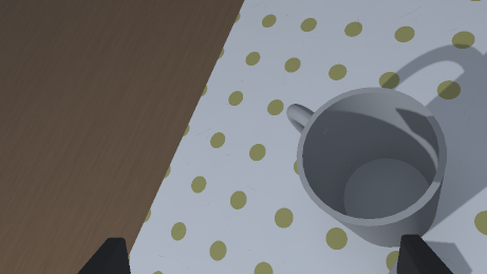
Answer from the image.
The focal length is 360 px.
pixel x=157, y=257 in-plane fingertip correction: 94 mm left, 134 mm down
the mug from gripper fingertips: 174 mm
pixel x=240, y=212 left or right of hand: left
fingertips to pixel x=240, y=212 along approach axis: 163 mm
